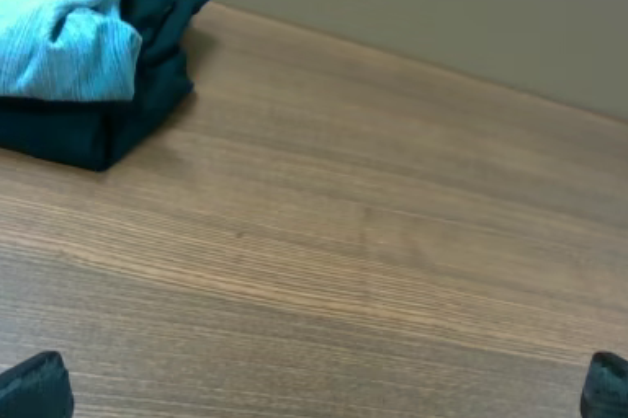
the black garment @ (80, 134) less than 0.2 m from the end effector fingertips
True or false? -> false
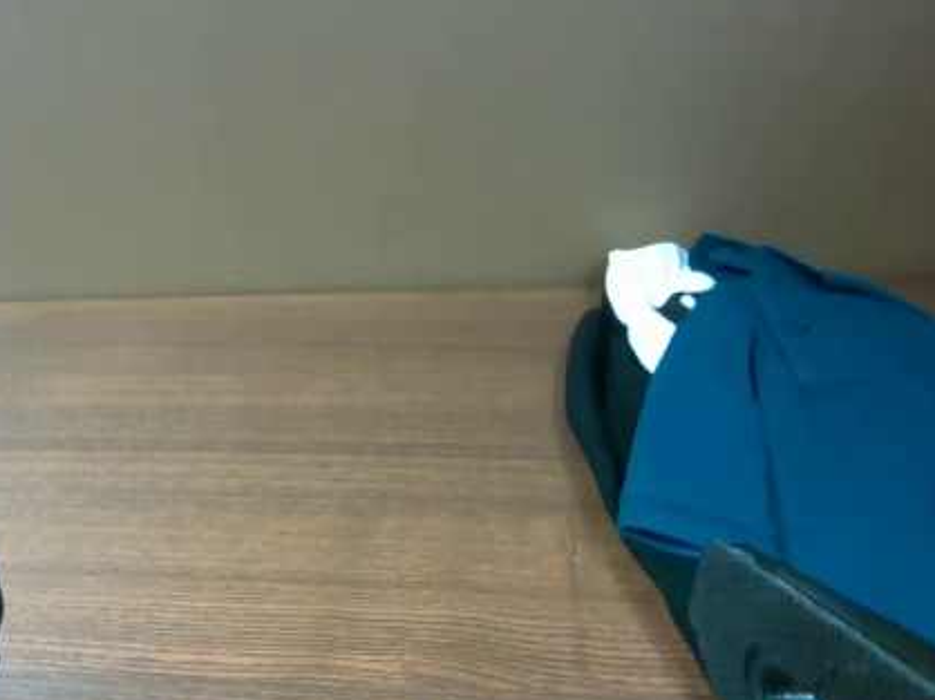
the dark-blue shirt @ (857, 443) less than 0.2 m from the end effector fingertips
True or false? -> false
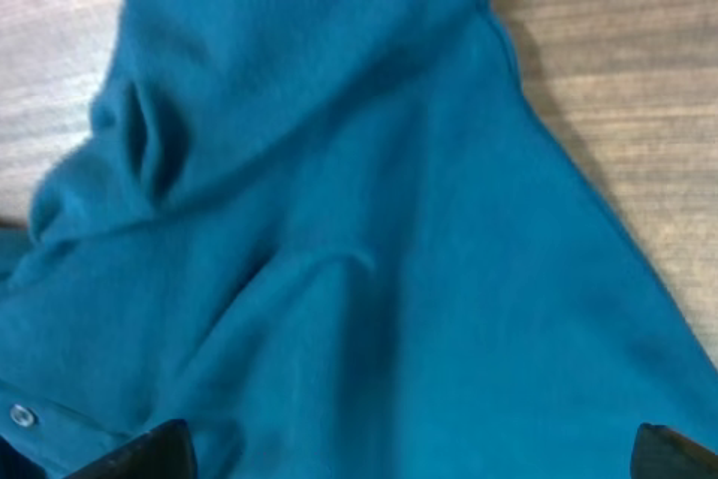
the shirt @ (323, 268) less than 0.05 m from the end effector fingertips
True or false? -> false
